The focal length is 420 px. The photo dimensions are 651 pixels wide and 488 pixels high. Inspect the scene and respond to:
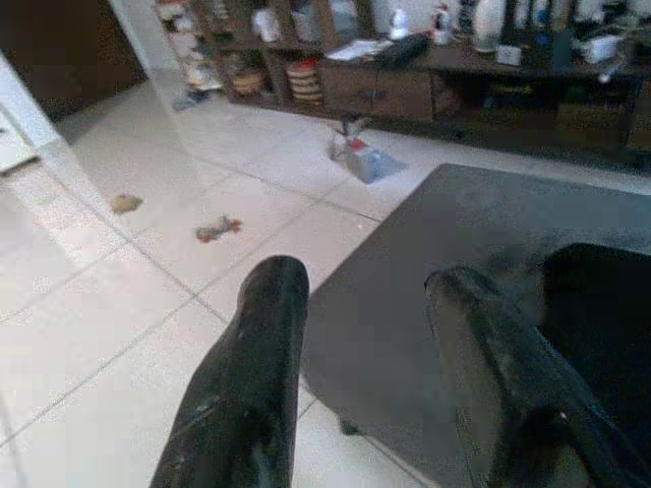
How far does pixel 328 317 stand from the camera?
0.59 m

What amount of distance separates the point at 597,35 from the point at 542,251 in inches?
32.32

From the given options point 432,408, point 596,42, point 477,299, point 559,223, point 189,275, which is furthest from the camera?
point 189,275

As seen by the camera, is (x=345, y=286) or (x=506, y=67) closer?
(x=345, y=286)

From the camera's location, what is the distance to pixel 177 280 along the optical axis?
131.1cm

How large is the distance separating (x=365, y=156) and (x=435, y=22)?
0.51 metres

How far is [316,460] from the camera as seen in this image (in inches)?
31.12

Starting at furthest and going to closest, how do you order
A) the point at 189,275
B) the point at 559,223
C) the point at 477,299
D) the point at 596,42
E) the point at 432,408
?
the point at 189,275 > the point at 596,42 > the point at 559,223 > the point at 432,408 > the point at 477,299

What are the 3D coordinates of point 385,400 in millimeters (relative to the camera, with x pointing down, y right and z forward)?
(190, 70, 500)

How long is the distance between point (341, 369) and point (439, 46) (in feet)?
4.04

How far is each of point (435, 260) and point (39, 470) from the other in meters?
0.98

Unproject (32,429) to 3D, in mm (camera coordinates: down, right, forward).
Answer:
(451, -719, 1000)

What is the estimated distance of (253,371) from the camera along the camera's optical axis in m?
0.06

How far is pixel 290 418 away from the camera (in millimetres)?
63

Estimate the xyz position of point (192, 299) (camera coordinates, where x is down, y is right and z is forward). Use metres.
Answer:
(0.164, -0.401, 1.224)

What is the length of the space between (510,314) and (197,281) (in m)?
1.29

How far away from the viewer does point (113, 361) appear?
1.11 m

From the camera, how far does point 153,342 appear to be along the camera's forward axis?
1.13 metres

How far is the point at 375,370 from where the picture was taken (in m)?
0.51

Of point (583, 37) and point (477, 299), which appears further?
point (583, 37)

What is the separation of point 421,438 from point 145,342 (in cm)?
90.3

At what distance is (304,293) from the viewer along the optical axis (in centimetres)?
9.6

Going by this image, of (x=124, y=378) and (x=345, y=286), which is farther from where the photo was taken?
(x=124, y=378)
